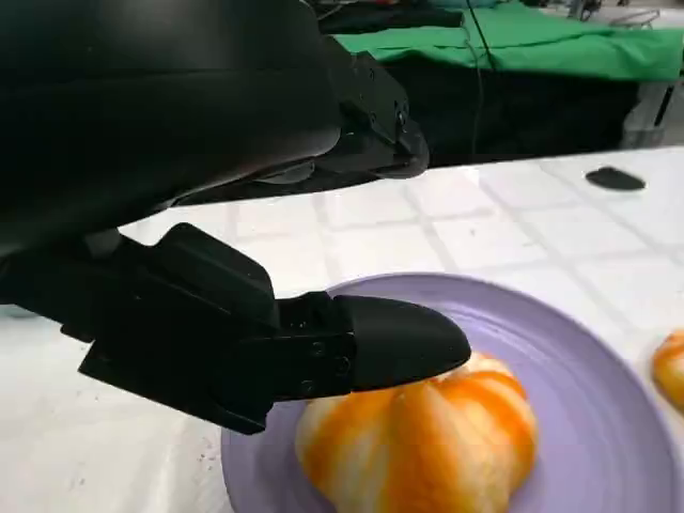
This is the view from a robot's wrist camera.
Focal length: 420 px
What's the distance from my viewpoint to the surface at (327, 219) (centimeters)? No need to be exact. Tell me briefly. About 42 cm from the camera.
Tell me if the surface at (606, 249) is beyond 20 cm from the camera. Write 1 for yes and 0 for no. 1
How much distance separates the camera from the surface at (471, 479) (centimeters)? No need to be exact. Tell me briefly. Approximately 15 cm.
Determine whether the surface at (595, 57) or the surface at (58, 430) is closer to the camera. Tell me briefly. I'd say the surface at (58, 430).
